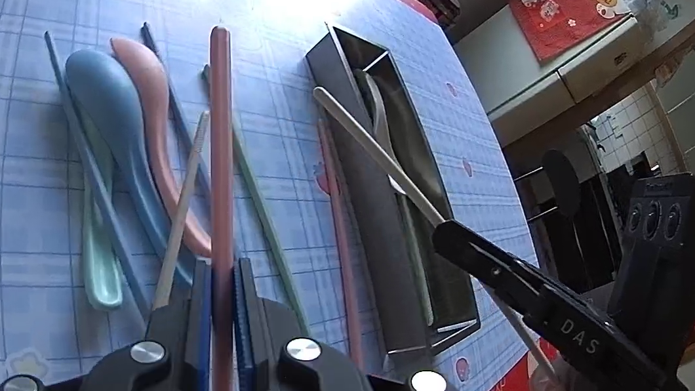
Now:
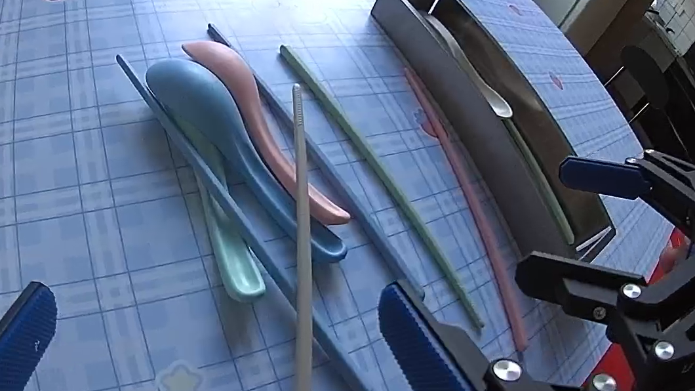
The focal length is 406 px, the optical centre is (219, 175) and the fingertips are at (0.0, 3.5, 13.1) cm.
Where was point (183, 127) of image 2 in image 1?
[85, 122]
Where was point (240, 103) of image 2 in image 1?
[147, 113]
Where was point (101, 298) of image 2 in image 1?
out of view
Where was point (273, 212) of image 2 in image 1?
[147, 227]
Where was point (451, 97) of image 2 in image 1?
[355, 158]
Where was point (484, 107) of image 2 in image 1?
[383, 176]
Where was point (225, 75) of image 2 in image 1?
[140, 81]
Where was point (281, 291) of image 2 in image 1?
[136, 305]
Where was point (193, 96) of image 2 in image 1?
[103, 94]
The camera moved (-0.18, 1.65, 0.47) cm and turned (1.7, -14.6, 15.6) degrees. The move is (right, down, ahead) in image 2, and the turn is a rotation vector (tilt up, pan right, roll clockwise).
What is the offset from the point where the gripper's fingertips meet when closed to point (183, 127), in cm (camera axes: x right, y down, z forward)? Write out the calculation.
Match in image 1: (85, 122)
Lens distortion: small
Corrected for the turn = (85, 122) rotated by (-1.7, 14.6, -15.6) degrees = (185, 159)
Shift in y = 159 - 127 = 32 px
Pixels from centre = 159 - 175 = -16 px
Depth = (focal length * move down - pixels from centre * move ahead) / shift = (406 * 1.65 - (-16) * 0.47) / 32 = (669.9 - (-7.52)) / 32 = 677.42 / 32 = 21.2 cm
Right of the camera = (x - centre x) * depth / focal length = (183 - 219) * 21.2 / 406 = -1.9 cm
Down from the camera = (y - centre y) * depth / focal length = (127 - 175) * 21.2 / 406 = -2.5 cm
From the fingertips = (right, down, depth) - fingertips = (-1.9, -2.5, 21.2) - (0.0, 3.5, 13.1) = (-1.9, -6.0, 8.1) cm
Would the fingertips close on that exact spot? no
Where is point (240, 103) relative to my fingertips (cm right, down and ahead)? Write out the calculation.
Match in image 1: (147, 113)
Lens distortion: small
Corrected for the turn = (147, 113) rotated by (-1.7, 14.6, -15.6) degrees = (238, 133)
Shift in y = 133 - 103 = 30 px
Pixels from centre = 133 - 175 = -42 px
Depth = (focal length * move down - pixels from centre * move ahead) / shift = (406 * 1.65 - (-42) * 0.47) / 30 = (669.9 - (-19.74)) / 30 = 689.64 / 30 = 23.0 cm
Right of the camera = (x - centre x) * depth / focal length = (240 - 219) * 23.0 / 406 = 1.2 cm
Down from the camera = (y - centre y) * depth / focal length = (103 - 175) * 23.0 / 406 = -4.1 cm
From the fingertips = (right, down, depth) - fingertips = (1.2, -4.1, 23.0) - (0.0, 3.5, 13.1) = (1.2, -7.6, 9.9) cm
Would the fingertips close on that exact spot? no
